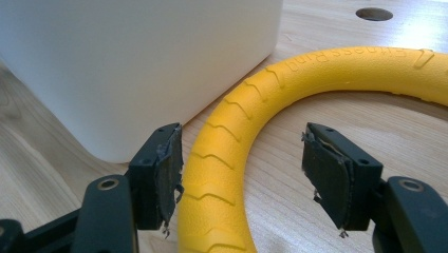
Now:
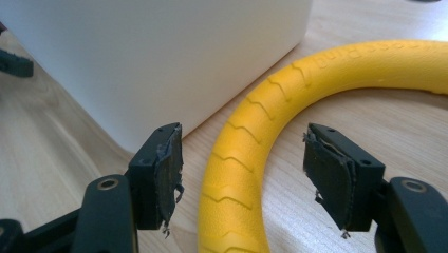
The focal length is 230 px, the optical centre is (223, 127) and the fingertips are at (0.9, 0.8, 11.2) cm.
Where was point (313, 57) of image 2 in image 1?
[285, 62]
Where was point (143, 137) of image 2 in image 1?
[120, 144]
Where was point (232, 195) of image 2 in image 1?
[214, 191]
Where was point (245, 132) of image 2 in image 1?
[224, 130]
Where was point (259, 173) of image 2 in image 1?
[240, 170]
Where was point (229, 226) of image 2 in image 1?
[212, 223]
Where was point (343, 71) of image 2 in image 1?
[314, 73]
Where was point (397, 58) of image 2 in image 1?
[360, 62]
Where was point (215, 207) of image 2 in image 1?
[196, 205]
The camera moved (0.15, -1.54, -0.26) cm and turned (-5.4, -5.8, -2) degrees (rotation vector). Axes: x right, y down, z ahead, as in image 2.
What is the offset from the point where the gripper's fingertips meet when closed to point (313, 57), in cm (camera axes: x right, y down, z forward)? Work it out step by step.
Same point in image 1: (285, 62)
Lens distortion: small
Without the rotation = (285, 62) rotated by (5.4, 5.8, 2) degrees = (316, 38)
Shift in y = 38 - 57 = -19 px
Pixels from centre = 38 - 127 = -89 px
Depth = (focal length * move down - pixels from centre * move ahead) / shift = (230 * (-1.54) - (-89) * (-0.26)) / (-19) = (-354.2 - 23.14) / (-19) = -377.34 / (-19) = 19.9 cm
Right of the camera = (x - centre x) * depth / focal length = (313 - 223) * 19.9 / 230 = 7.8 cm
Down from the camera = (y - centre y) * depth / focal length = (57 - 127) * 19.9 / 230 = -6.1 cm
From the fingertips = (right, down, depth) - fingertips = (7.8, -6.1, 19.9) - (0.9, 0.8, 11.2) = (6.9, -6.9, 8.7) cm
Is that point where the fingertips would close? no
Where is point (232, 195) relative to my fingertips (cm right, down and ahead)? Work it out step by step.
Same point in image 1: (214, 191)
Lens distortion: small
Without the rotation = (214, 191) rotated by (5.4, 5.8, 2) degrees = (235, 168)
Shift in y = 168 - 195 = -27 px
Pixels from centre = 168 - 127 = 41 px
Depth = (focal length * move down - pixels from centre * move ahead) / shift = (230 * (-1.54) - 41 * (-0.26)) / (-27) = (-354.2 - (-10.66)) / (-27) = -343.54 / (-27) = 12.7 cm
Right of the camera = (x - centre x) * depth / focal length = (232 - 223) * 12.7 / 230 = 0.5 cm
Down from the camera = (y - centre y) * depth / focal length = (195 - 127) * 12.7 / 230 = 3.8 cm
From the fingertips = (right, down, depth) - fingertips = (0.5, 3.8, 12.7) - (0.9, 0.8, 11.2) = (-0.4, 3.0, 1.5) cm
Is that point where the fingertips would close? no
